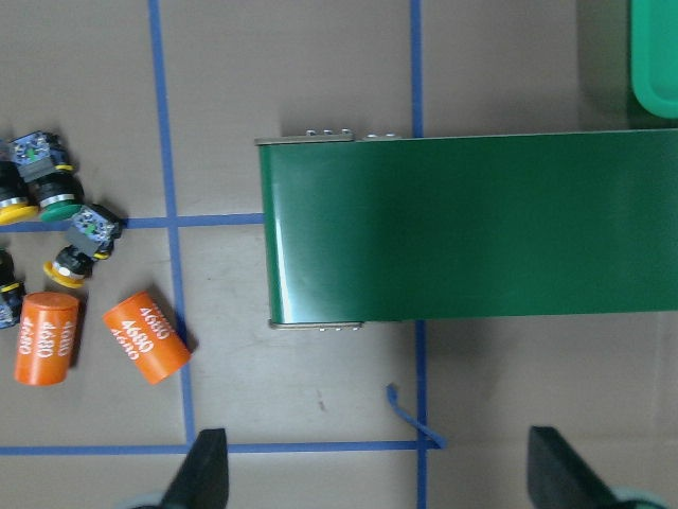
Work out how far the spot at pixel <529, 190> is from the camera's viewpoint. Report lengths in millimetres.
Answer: 399 millimetres.
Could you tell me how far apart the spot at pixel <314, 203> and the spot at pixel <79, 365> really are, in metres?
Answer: 0.311 metres.
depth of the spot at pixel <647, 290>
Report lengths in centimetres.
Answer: 40.9 centimetres.
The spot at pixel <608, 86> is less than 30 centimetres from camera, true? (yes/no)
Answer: No.
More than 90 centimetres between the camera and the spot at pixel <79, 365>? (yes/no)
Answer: No.
